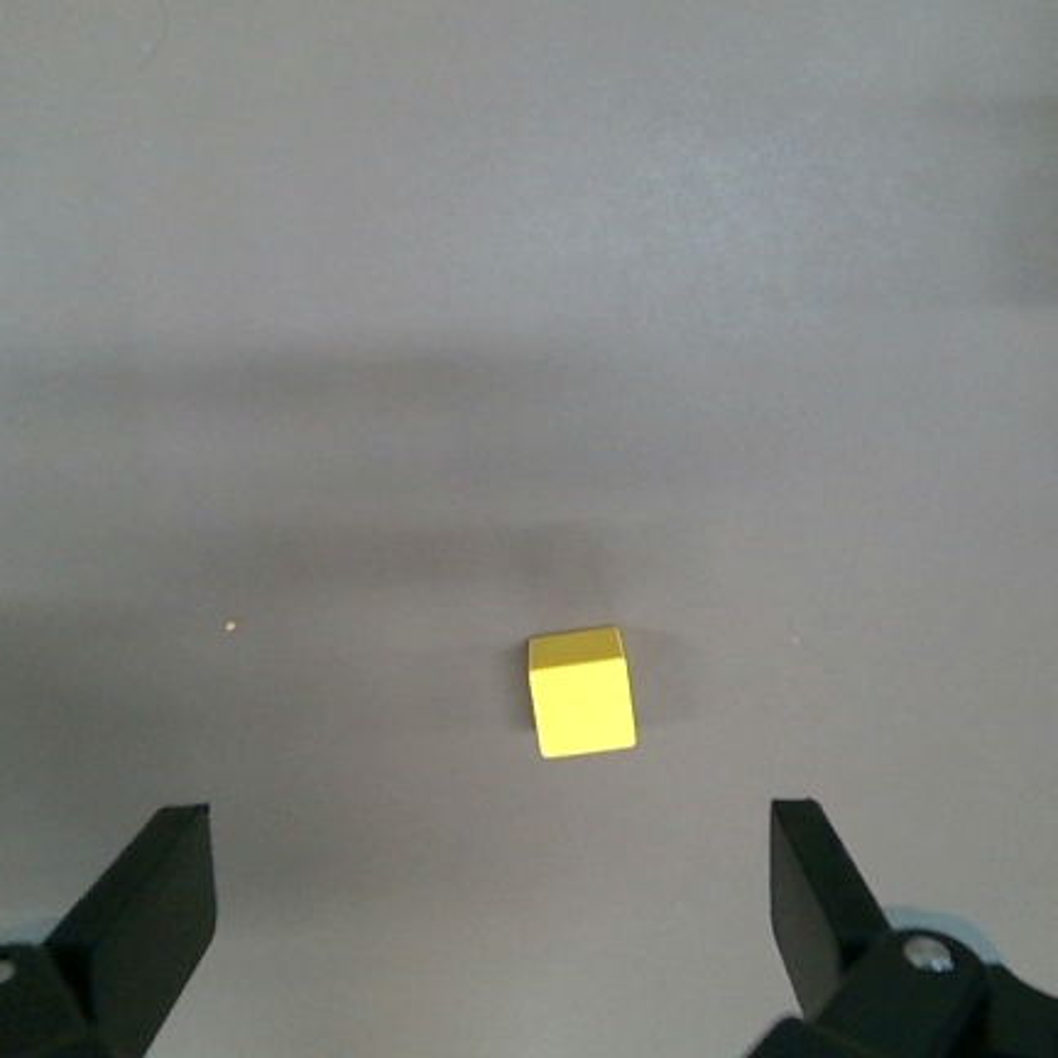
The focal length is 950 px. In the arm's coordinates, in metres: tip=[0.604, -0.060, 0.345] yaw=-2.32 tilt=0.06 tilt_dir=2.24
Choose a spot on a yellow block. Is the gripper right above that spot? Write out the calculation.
Yellow block: pixel (579, 677)
Going straight down, the gripper lands at: (533, 470)
Offset right in the picture ≈ 0.022 m
Offset up in the picture ≈ -0.098 m
Picture right, in the arm's axes = (cos(yaw), sin(yaw)) = (cos(-2.32), sin(-2.32)) = (-0.681, -0.732)
Picture up, in the arm's axes = (-sin(yaw), cos(yaw)) = (0.732, -0.681)
Move = offset right × picture right + offset up × picture up = 0.022 × (-0.681, -0.732) + (-0.098) × (0.732, -0.681) = (-0.087, 0.051) m
Goal = tip + move = (0.604, -0.060) + (-0.087, 0.051) = (0.517, -0.009) m
Distance to move = √((-0.087)² + 0.051²) = 0.101 m
Lined up (within 0.02 m)? 0.101 ≥ 0.02, so no
